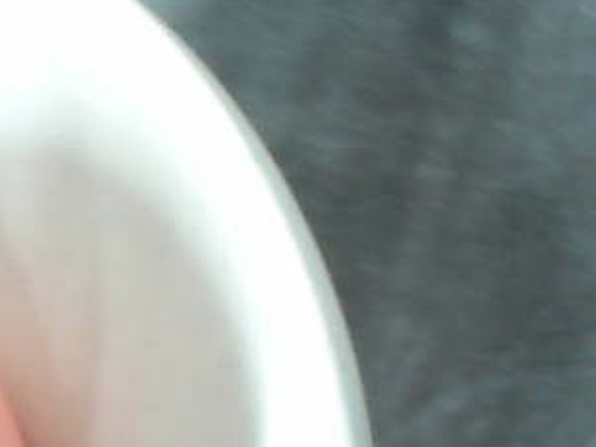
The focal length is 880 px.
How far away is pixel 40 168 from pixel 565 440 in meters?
0.12

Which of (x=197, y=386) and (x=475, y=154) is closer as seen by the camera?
(x=197, y=386)

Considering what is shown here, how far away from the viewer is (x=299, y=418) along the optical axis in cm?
13.4

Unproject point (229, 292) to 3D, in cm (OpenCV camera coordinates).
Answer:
(-1.1, 1.1, 14.6)

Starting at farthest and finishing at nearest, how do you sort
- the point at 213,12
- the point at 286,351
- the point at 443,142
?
the point at 213,12 → the point at 443,142 → the point at 286,351

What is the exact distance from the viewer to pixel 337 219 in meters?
0.22

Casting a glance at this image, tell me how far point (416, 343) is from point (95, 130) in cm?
8.4

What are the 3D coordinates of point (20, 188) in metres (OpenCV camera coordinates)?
(-0.053, -0.006, 0.176)

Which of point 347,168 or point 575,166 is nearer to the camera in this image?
point 575,166

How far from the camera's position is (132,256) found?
0.516 ft

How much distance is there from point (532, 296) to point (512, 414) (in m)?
0.03

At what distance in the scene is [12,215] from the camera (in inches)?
6.99

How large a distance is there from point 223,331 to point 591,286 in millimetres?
79

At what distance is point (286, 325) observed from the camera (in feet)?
0.45

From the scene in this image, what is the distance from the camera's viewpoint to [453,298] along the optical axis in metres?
0.20

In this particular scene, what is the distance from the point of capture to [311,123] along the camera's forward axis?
23.2cm

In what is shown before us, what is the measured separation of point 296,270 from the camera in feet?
0.42

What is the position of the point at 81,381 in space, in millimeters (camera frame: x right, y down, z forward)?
(-39, 29, 162)

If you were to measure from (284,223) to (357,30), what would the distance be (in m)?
0.12

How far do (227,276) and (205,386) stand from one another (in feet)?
0.06

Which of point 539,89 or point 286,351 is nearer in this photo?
point 286,351

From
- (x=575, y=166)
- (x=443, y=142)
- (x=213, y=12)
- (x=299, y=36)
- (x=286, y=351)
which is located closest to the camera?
(x=286, y=351)

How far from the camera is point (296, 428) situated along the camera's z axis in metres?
0.14
